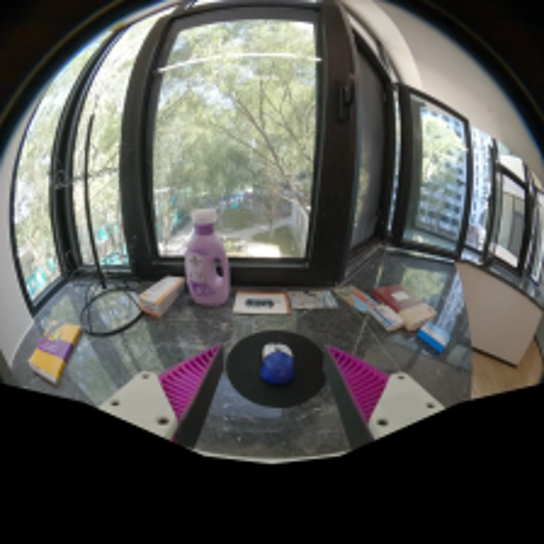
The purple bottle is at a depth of 22.8 inches.
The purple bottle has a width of 4.5 inches.
